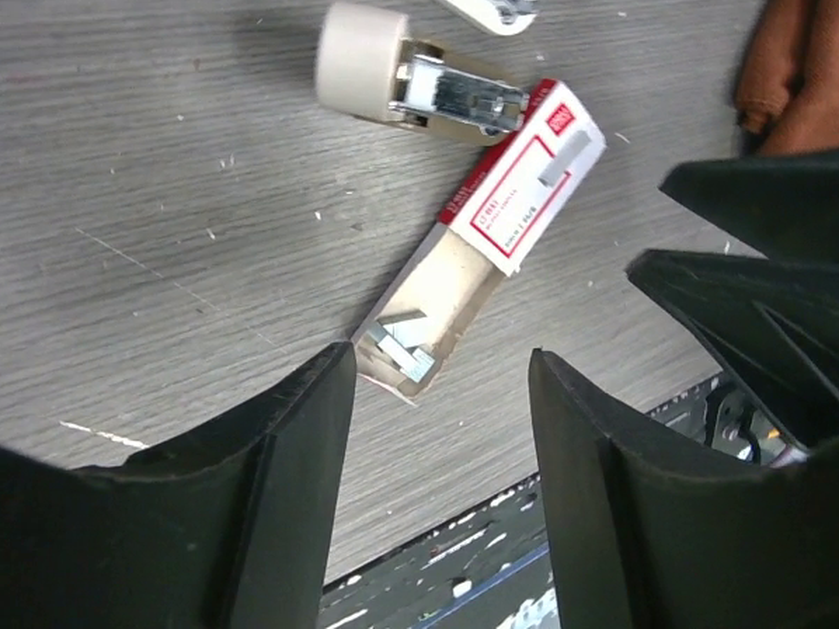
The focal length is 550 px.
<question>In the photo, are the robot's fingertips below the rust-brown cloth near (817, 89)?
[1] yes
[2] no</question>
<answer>1</answer>
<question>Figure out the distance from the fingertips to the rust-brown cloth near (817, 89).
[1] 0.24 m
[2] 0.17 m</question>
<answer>1</answer>
